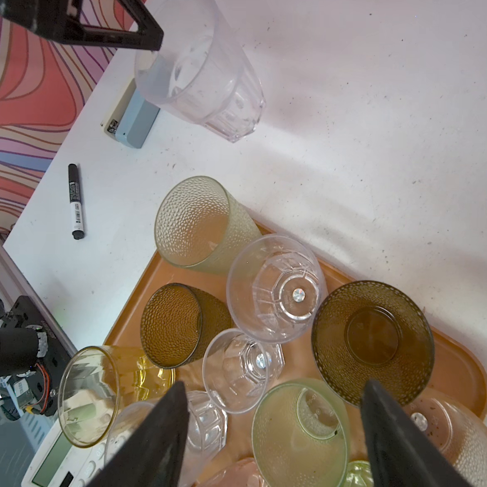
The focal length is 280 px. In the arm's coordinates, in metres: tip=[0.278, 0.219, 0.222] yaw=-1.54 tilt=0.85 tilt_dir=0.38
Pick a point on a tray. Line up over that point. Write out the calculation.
Tray: at (459, 378)
Spot straight below the gripper: (324, 364)
Gap right in the picture ~ 0.098 m
Gap up in the picture ~ -0.016 m
Picture right, in the arm's axes = (cos(yaw), sin(yaw)) = (cos(-1.54), sin(-1.54)) = (0.031, -1.000)
Picture up, in the arm's axes = (-sin(yaw), cos(yaw)) = (1.000, 0.031)
Move = gap right * picture right + gap up * picture up = 0.098 * (0.031, -1.000) + (-0.016) * (1.000, 0.031) = (-0.013, -0.098) m
New position = tip + move = (0.278, 0.219) + (-0.013, -0.098) = (0.265, 0.121) m
Distance to move = sqrt((-0.013)**2 + (-0.098)**2) = 0.099 m
Lined up already (within 0.02 m)? 0.099 >= 0.02, so no
